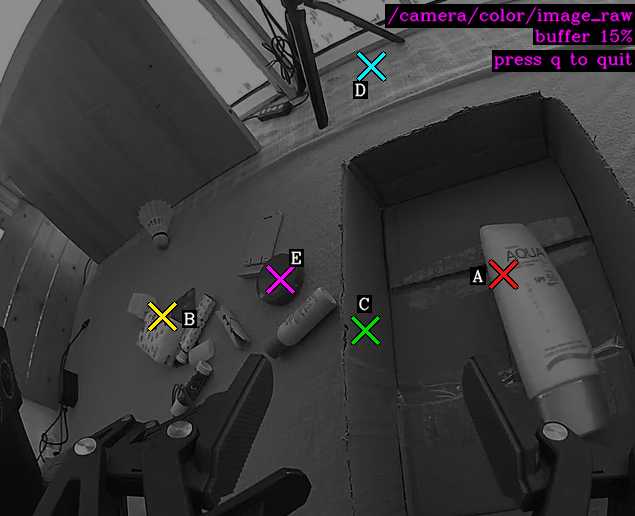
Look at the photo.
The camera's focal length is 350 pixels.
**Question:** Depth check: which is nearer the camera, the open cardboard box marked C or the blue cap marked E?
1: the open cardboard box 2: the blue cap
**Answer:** 1: the open cardboard box

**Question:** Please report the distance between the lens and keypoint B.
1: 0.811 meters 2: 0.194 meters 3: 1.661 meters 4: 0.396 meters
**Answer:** 4: 0.396 meters

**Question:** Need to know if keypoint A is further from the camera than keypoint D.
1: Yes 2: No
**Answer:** 2: No

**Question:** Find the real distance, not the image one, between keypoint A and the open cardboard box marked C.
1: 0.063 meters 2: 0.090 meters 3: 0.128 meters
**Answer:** 2: 0.090 meters

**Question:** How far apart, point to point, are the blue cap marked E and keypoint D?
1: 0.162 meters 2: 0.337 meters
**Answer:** 2: 0.337 meters

